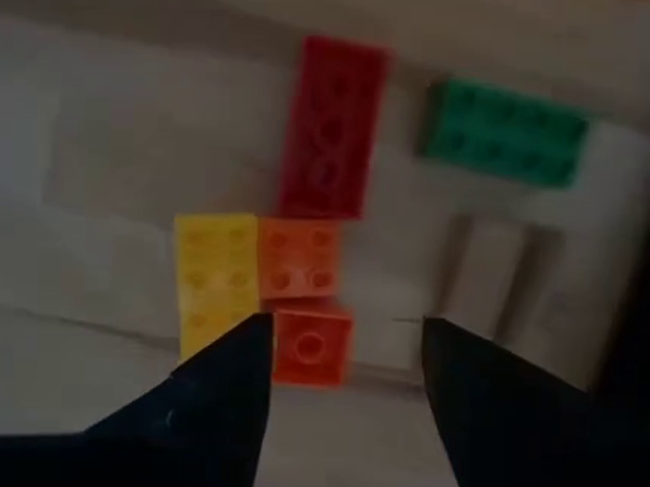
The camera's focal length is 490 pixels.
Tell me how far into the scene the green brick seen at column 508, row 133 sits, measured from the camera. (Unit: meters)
0.194 m

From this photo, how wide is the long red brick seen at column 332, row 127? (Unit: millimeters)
32 mm

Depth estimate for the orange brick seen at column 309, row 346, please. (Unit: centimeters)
19.8 cm

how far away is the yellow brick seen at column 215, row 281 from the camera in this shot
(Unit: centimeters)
19.0 cm

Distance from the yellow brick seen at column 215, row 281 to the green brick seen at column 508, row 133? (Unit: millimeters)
130 mm

